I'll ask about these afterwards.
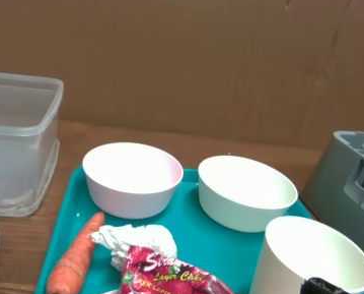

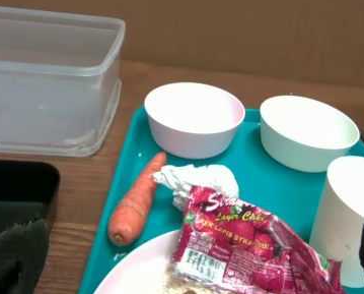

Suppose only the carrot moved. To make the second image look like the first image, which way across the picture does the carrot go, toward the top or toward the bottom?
toward the bottom
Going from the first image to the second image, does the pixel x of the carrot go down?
no
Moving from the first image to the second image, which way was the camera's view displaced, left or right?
left
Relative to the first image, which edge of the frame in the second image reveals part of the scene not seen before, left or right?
left
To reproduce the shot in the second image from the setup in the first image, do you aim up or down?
down
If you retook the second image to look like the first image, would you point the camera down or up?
up
